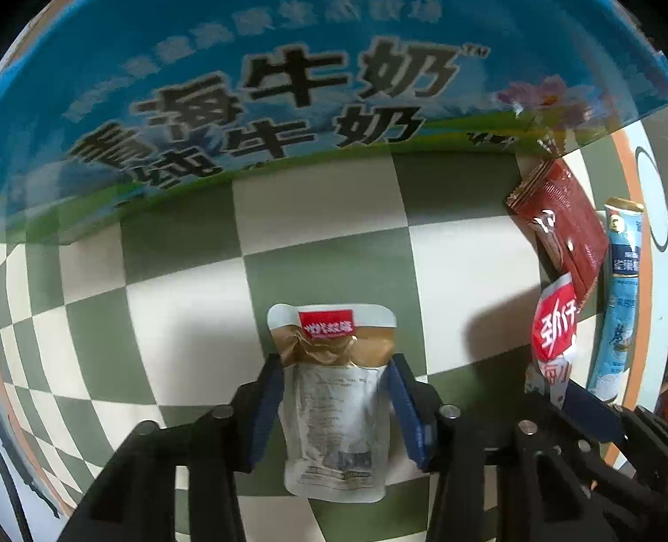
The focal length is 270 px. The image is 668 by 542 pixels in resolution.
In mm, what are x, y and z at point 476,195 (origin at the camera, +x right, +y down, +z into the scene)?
(76, -41, 127)

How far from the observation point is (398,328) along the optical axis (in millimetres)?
129

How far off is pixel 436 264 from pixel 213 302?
113 millimetres

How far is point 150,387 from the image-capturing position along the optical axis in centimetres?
12.9

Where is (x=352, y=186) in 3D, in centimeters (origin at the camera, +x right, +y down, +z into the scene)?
(0.9, -4.1, 12.7)

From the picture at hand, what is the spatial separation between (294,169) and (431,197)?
0.225 ft

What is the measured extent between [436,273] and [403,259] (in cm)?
1.9

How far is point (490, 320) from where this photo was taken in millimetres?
129

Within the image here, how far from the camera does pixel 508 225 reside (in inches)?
5.04

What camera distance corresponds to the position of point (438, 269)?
0.128 metres

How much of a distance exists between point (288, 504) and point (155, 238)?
189 millimetres

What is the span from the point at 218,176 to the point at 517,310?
0.172 m

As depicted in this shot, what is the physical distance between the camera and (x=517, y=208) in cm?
12.6

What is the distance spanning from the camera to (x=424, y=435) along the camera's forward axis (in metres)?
0.068

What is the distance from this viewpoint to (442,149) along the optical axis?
121mm

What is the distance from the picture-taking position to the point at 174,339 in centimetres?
12.8

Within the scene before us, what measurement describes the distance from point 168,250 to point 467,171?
0.166m

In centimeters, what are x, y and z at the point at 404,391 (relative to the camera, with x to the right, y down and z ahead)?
(2.7, 4.4, 9.2)
